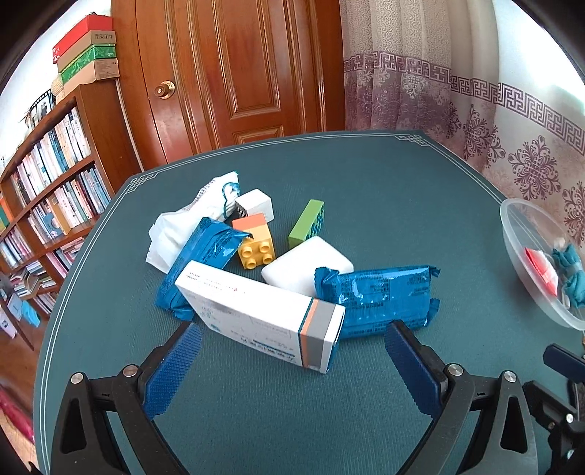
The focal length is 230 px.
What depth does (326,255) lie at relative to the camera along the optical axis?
0.177 meters

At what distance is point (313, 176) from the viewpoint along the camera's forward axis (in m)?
0.320

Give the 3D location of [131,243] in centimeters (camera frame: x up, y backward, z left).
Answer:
(2.0, -25.9, 23.2)

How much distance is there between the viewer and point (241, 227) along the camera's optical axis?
7.96 inches

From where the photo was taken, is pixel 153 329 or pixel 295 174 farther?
pixel 295 174

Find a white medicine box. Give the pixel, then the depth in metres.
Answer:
(255, 314), 0.108 metres

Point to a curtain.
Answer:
[475,110]

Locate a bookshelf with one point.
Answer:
[47, 205]

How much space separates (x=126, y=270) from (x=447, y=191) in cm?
46.6

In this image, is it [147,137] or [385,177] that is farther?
[147,137]

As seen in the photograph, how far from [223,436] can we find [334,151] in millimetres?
433

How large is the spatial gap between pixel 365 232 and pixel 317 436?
19.6 centimetres

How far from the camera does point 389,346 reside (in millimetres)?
102

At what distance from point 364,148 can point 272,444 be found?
456 millimetres

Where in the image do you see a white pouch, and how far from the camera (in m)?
(189,223), 0.197 m

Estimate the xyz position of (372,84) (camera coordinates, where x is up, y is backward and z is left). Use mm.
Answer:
(427, -413, -193)

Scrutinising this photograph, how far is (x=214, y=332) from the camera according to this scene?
6.64 inches

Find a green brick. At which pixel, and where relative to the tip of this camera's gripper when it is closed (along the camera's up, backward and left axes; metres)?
(307, 223), offset (0.065, -0.074, -0.012)

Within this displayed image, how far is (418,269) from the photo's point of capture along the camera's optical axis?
5.61 inches

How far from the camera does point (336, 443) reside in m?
0.106

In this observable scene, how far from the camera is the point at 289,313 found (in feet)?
0.353

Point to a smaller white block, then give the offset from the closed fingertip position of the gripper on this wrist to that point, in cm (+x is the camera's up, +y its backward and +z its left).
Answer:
[255, 206], offset (8.7, -10.0, 4.0)

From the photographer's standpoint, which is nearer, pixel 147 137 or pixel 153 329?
pixel 153 329
